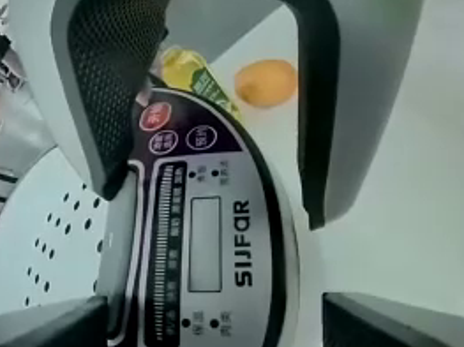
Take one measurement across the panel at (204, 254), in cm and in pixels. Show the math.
Real span ≈ 3.9 cm
Endpoints: (204, 198), (204, 291)
Span in pixels = 291 - 198 = 93 px
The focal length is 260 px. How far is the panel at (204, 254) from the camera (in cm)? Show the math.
Distance = focal length · real span / span in pixels = 260 · 3.9 / 93 = 10.9 cm
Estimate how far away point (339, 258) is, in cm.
25.8
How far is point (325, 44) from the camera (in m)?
0.076
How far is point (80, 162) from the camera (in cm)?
11.5
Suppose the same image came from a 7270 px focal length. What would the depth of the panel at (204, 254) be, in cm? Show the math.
Distance = focal length · real span / span in pixels = 7270 · 3.9 / 93 = 304.9 cm
